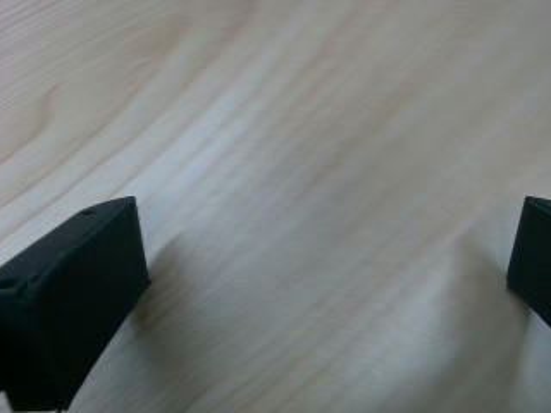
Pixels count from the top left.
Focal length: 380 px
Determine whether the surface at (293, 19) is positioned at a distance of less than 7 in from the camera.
Yes.
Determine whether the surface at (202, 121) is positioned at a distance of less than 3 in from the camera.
No.
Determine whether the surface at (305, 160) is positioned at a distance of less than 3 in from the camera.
No.
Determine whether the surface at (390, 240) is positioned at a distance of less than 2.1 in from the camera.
No.
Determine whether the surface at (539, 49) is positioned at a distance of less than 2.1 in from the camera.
No.
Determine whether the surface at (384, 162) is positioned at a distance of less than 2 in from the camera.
No.
